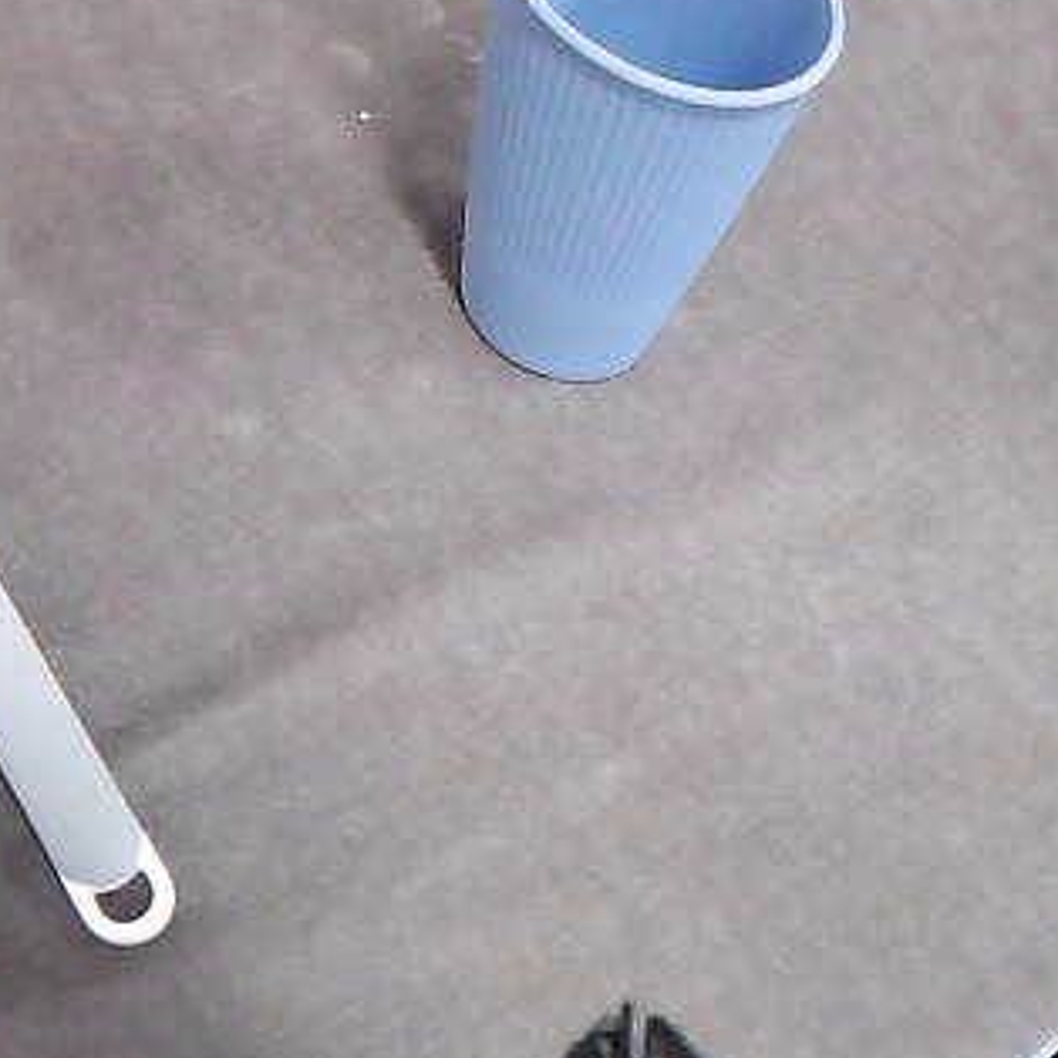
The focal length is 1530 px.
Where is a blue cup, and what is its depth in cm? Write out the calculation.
Pixel: (574, 203)
Edge pixels: (471, 145), (760, 171)
Size in the image = sqrt((760 - 471)^2 + (171 - 145)^2) = 290 px
Actual size: about 7.0 cm
Distance from the camera = focal length * actual size / size in the image = 1530 * 7.0 / 290 = 36.9 cm
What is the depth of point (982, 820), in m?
0.394
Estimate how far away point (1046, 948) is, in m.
0.381
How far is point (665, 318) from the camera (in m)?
0.412
